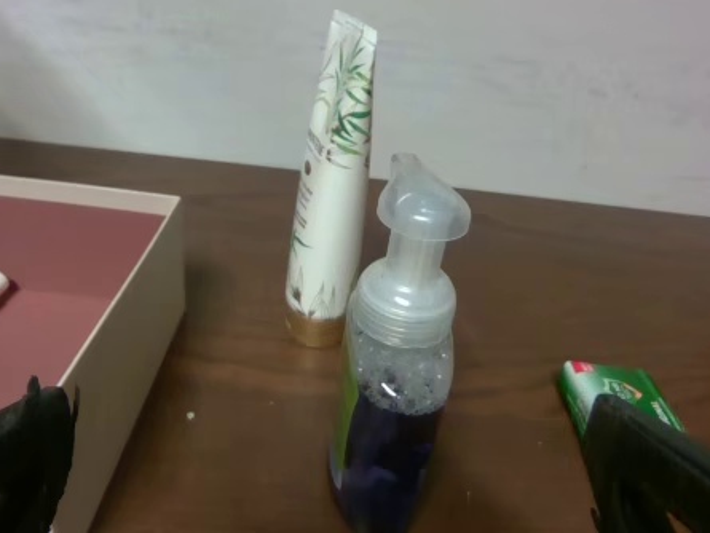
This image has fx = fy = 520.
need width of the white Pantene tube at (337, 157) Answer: 4.0 centimetres.
